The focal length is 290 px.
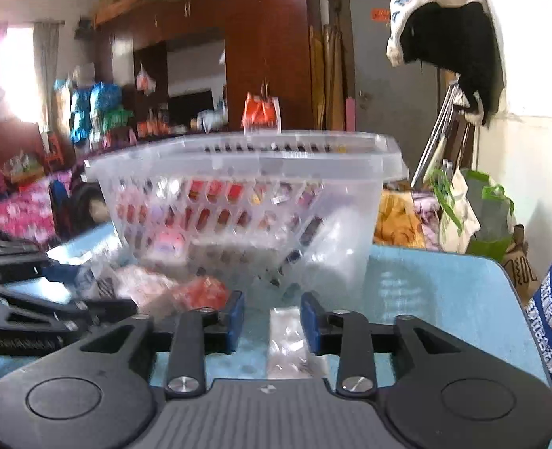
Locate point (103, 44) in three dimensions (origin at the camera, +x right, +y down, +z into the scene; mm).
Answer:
(-2129, -2243, 2682)

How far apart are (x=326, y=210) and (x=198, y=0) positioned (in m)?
3.03

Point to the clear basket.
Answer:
[244,161]

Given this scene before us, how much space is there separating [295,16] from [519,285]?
2416mm

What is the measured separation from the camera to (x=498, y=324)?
0.609 ft

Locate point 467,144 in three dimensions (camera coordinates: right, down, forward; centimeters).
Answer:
(99.4, -41.7, 125.9)

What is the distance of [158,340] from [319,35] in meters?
2.82

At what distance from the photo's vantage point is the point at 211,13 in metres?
2.20

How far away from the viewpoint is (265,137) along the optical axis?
35.5cm

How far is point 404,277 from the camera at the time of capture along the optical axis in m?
0.27

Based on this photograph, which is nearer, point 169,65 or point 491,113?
point 491,113

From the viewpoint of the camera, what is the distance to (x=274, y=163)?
0.17 m

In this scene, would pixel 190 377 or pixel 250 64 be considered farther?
pixel 250 64

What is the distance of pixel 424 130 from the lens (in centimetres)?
231.0

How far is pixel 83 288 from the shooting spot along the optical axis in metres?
0.18

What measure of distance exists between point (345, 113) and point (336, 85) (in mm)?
279

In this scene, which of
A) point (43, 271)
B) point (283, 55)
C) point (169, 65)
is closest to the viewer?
point (43, 271)

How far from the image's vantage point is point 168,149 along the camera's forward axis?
36.7 centimetres
